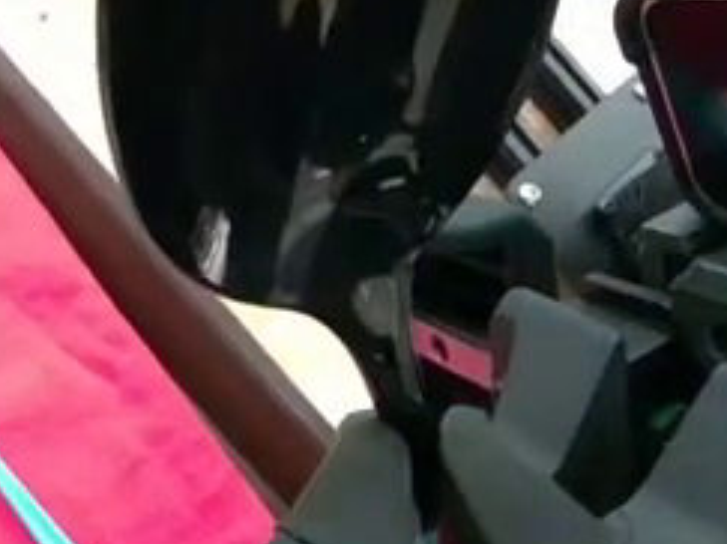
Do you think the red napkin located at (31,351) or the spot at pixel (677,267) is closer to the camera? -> the spot at pixel (677,267)
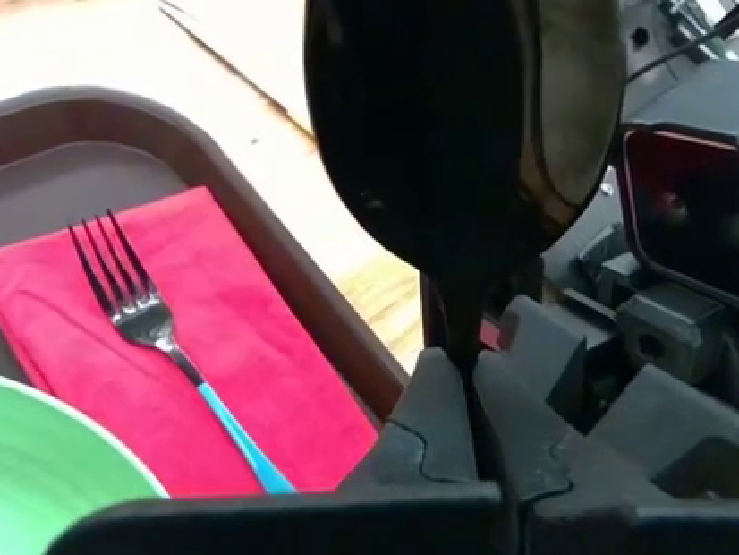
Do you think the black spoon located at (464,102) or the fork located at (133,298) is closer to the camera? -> the black spoon
